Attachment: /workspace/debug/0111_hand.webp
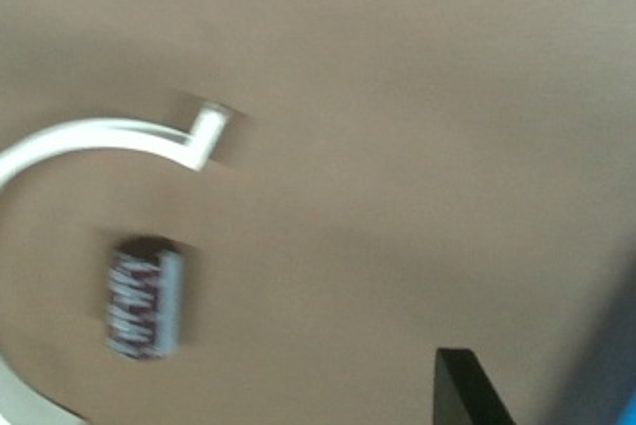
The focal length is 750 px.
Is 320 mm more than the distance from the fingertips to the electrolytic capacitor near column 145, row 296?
Yes
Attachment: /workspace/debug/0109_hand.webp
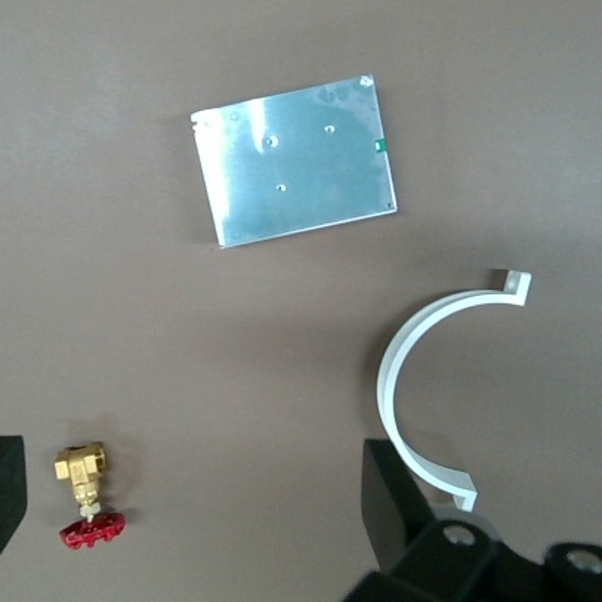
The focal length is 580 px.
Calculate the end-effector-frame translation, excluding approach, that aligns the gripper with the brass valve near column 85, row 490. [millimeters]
106 mm left, 153 mm down
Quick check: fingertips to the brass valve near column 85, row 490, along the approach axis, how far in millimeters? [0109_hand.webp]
282 mm
